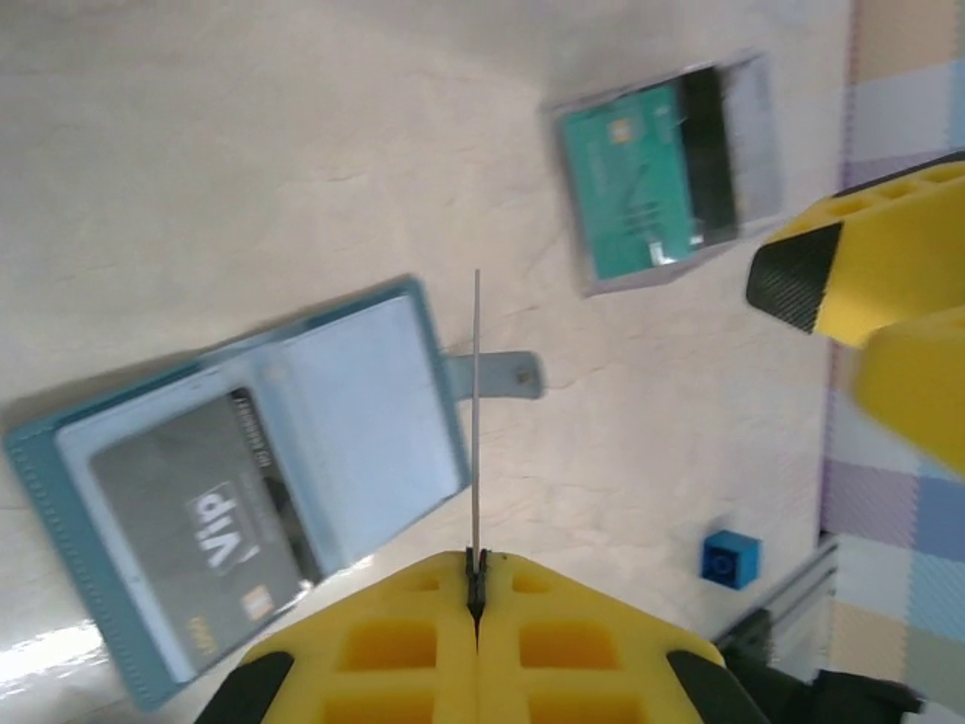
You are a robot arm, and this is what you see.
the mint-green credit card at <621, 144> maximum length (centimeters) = 8.9
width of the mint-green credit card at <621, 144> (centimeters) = 5.9
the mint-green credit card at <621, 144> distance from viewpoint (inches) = 12.0
